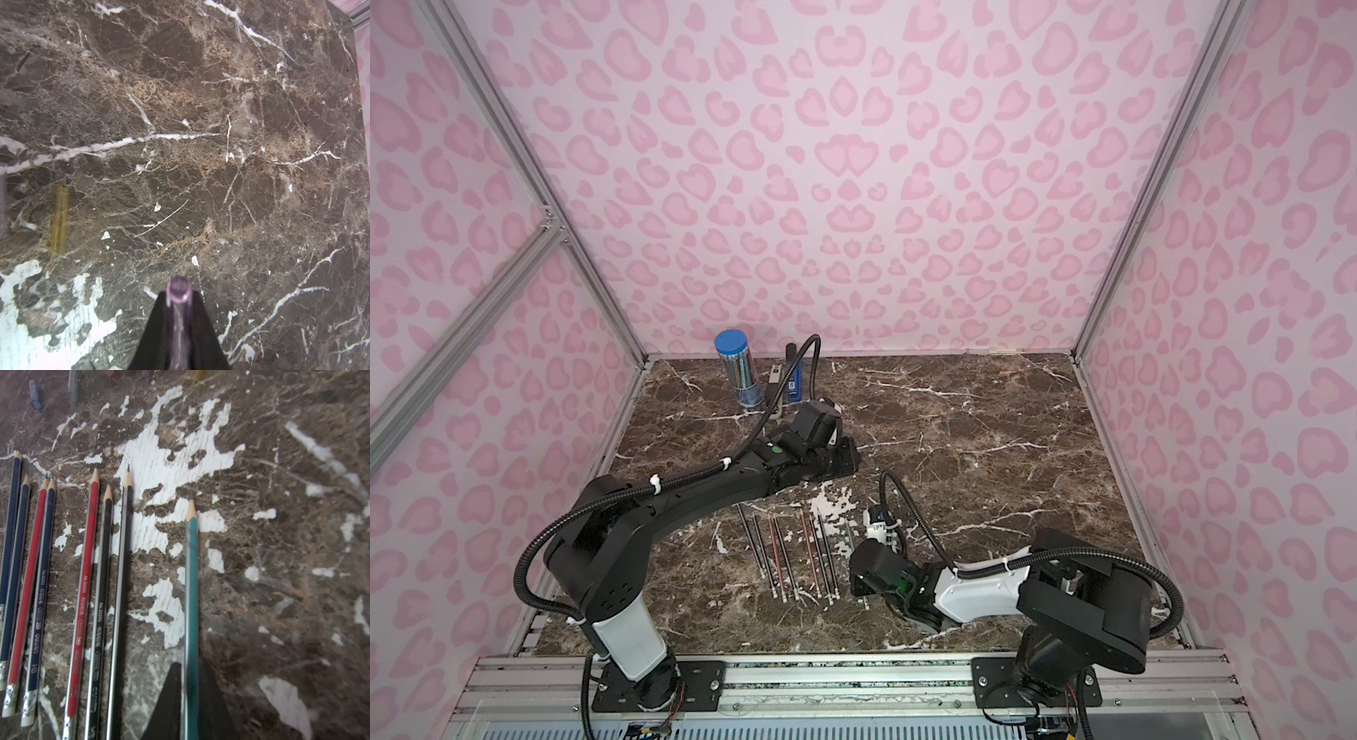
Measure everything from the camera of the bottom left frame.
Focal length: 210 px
How far must I push the gripper forward so the fingertips line up with the green pencil located at 191,577?
A) 3.5 centimetres
B) 6.9 centimetres
C) 4.9 centimetres
A
In the end effector frame, what up/down move lines me up with the green pencil located at 191,577?
A) down 2.7 centimetres
B) up 2.7 centimetres
B
